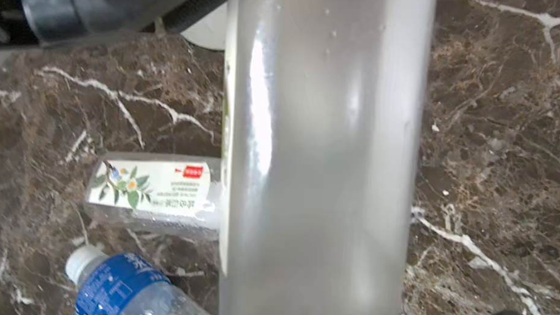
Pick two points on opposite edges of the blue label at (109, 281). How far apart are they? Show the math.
Actual size ~ 4.0 cm
Endpoints: (98, 265), (126, 305)
Size in pixels = sqrt((126 - 98)**2 + (305 - 265)**2) = 49 px
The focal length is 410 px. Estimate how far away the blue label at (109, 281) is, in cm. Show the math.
Depth = focal length * actual size / size in pixels = 410 * 4.0 / 49 = 33.5 cm
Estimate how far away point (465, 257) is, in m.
0.319
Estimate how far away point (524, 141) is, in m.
0.347
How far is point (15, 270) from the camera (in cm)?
42.4
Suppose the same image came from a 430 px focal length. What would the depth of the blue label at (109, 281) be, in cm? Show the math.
Depth = focal length * actual size / size in pixels = 430 * 4.0 / 49 = 35.1 cm
